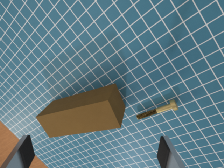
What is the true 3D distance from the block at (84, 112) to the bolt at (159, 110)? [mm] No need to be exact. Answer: about 79 mm
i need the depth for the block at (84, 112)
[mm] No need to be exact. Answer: about 147 mm
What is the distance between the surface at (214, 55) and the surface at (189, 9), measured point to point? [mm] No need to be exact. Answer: about 44 mm
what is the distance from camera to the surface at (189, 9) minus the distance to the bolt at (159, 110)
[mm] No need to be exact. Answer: about -37 mm
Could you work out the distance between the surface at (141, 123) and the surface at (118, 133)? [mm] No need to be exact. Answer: about 37 mm
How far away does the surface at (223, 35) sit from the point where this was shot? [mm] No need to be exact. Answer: about 125 mm
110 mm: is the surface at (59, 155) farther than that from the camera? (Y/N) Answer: Y
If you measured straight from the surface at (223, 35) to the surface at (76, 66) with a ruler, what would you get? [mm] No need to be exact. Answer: about 138 mm
